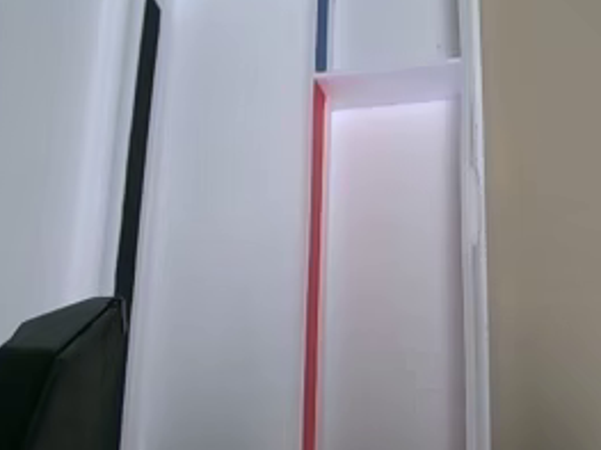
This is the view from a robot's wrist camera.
**Question:** From the camera, how far is point (291, 250)? Give it in centimeters. Round it. Spell it out.
**Answer:** twenty-two centimetres

**Question:** What's the depth to point (241, 405)? Give it in centimeters. Round it. Spell it out.
**Answer:** twenty centimetres

**Question:** depth of point (551, 19)
Give it in centimeters. Round it. Spell it out.
**Answer:** twenty-two centimetres

**Question:** Give me the depth of point (428, 346). Give it in centimeters. Round it. Spell it out.
**Answer:** twenty centimetres

**Question:** What distance separates point (133, 142) from the camera? Give it in centimeters. Round it. Spell it out.
**Answer:** twenty-three centimetres

**Question:** is point (458, 1) further away than 40 centimetres from cam
True or false?
**Answer:** false

